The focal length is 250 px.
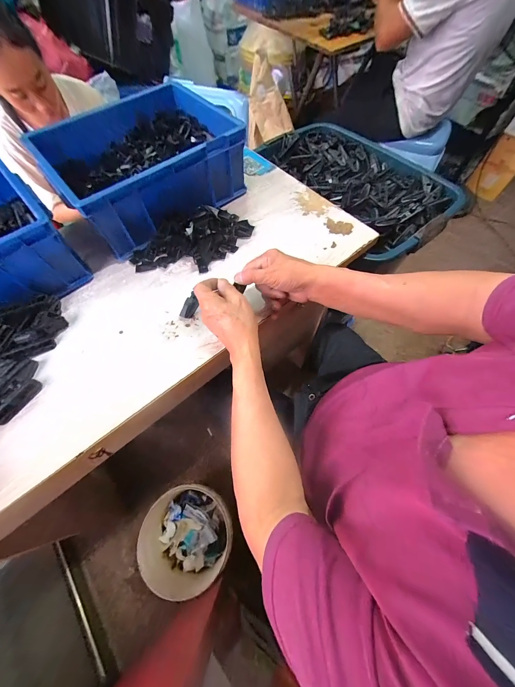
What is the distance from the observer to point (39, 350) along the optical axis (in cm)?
40.5

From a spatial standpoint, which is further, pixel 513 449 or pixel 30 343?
pixel 30 343

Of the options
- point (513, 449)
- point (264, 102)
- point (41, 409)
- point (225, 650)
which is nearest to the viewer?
point (513, 449)

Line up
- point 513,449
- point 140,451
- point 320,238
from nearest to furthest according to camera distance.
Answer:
point 513,449
point 320,238
point 140,451

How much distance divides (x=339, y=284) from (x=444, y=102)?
123.0 cm

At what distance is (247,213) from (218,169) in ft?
0.31

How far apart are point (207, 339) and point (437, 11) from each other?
1.28m

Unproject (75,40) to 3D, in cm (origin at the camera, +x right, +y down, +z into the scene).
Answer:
(-113.2, -188.7, 155.1)

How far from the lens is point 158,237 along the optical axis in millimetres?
490

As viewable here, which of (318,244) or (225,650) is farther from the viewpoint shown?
(225,650)

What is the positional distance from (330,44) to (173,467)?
1823mm

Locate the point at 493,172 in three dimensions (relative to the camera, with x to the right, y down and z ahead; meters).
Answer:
(1.409, -1.018, 1.485)

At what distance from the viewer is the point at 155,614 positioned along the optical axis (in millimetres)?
759

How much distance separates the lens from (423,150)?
1160mm

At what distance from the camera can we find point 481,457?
162 millimetres

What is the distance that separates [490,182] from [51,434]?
2.37 meters

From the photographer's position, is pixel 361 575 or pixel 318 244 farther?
pixel 318 244

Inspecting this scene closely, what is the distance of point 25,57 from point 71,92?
217 millimetres

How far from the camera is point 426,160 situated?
1.20m

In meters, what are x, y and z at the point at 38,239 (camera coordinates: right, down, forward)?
(-0.335, -0.159, 0.379)

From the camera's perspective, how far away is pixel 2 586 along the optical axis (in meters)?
0.81

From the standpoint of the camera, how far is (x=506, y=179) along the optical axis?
4.972ft

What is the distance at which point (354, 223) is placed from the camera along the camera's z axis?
51.6 centimetres
